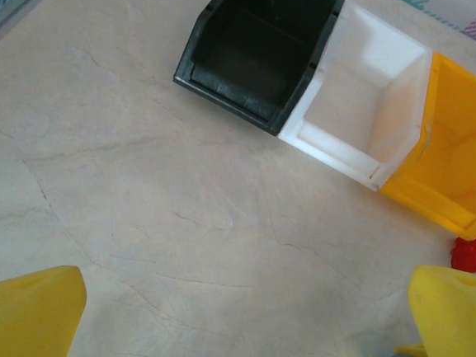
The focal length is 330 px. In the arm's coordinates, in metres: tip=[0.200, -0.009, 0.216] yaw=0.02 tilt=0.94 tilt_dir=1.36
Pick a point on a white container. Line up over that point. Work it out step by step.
White container: pixel (355, 119)
Going straight down, the gripper lands at: (171, 304)
Offset right in the image ~ 0.208 m
Offset up in the image ~ 0.213 m
Image right, in the arm's axes = (cos(yaw), sin(yaw)) = (cos(0.02), sin(0.02)) = (1.000, 0.020)
Image up, in the arm's axes = (-sin(yaw), cos(yaw)) = (-0.020, 1.000)
Move = offset right * image right + offset up * image up = 0.208 * (1.000, 0.020) + 0.213 * (-0.020, 1.000) = (0.204, 0.217) m
Goal = tip + move = (0.200, -0.009) + (0.204, 0.217) = (0.404, 0.208) m
Distance to move = sqrt(0.204**2 + 0.217**2) = 0.298 m
Already lined up (within 0.02 m)? 0.298 >= 0.02, so no
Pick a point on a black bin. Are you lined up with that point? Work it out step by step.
Black bin: pixel (260, 35)
Going straight down, the gripper lands at: (171, 304)
Offset right in the image ~ 0.083 m
Offset up in the image ~ 0.317 m
Image right, in the arm's axes = (cos(yaw), sin(yaw)) = (cos(0.02), sin(0.02)) = (1.000, 0.020)
Image up, in the arm's axes = (-sin(yaw), cos(yaw)) = (-0.020, 1.000)
Move = offset right * image right + offset up * image up = 0.083 * (1.000, 0.020) + 0.317 * (-0.020, 1.000) = (0.077, 0.319) m
Goal = tip + move = (0.200, -0.009) + (0.077, 0.319) = (0.277, 0.310) m
Distance to move = sqrt(0.077**2 + 0.319**2) = 0.328 m
Lined up (within 0.02 m)? 0.328 >= 0.02, so no
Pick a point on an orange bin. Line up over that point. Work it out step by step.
Orange bin: pixel (454, 177)
Going straight down, the gripper lands at: (171, 304)
Offset right in the image ~ 0.337 m
Offset up in the image ~ 0.145 m
Image right, in the arm's axes = (cos(yaw), sin(yaw)) = (cos(0.02), sin(0.02)) = (1.000, 0.020)
Image up, in the arm's axes = (-sin(yaw), cos(yaw)) = (-0.020, 1.000)
Move = offset right * image right + offset up * image up = 0.337 * (1.000, 0.020) + 0.145 * (-0.020, 1.000) = (0.334, 0.152) m
Goal = tip + move = (0.200, -0.009) + (0.334, 0.152) = (0.534, 0.143) m
Distance to move = sqrt(0.334**2 + 0.152**2) = 0.367 m
Already lined up (within 0.02 m)? 0.367 >= 0.02, so no
